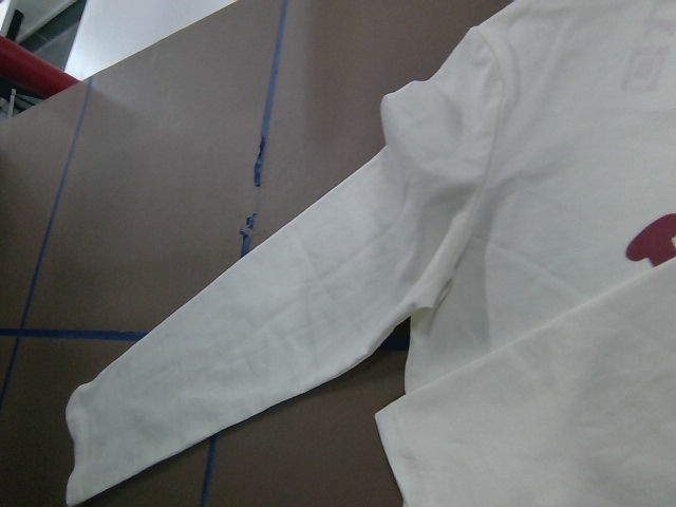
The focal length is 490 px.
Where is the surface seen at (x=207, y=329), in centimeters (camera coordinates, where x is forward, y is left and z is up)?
(44.6, 12.0, -7.0)

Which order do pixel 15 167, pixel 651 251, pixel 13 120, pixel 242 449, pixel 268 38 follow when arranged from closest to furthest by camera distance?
pixel 651 251
pixel 242 449
pixel 268 38
pixel 15 167
pixel 13 120

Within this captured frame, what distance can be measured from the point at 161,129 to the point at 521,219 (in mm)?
456

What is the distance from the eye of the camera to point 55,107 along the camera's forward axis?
31.84 inches

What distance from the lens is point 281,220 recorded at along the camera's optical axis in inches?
17.08

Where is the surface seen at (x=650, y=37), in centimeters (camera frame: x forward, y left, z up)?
(29.7, -19.0, 13.1)

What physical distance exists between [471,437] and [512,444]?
24mm

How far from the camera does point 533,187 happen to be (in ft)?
1.02

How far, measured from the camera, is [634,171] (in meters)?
0.28

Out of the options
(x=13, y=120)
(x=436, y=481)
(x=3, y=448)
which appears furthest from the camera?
(x=13, y=120)

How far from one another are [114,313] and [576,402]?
46.7 centimetres

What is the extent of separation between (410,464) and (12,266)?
27.05 inches

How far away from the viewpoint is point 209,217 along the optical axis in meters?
0.49

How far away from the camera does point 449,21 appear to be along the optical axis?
39.2 cm

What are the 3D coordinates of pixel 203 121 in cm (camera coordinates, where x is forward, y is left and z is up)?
(54.8, 15.2, 14.6)

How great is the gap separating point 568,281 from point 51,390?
1.854 feet

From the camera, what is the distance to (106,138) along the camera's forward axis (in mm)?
672

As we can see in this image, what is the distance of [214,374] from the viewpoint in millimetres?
424

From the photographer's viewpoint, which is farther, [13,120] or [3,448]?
[13,120]

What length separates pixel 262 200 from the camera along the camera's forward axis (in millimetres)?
455

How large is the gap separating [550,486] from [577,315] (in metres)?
0.09

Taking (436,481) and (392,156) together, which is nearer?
(436,481)

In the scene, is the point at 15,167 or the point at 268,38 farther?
the point at 15,167
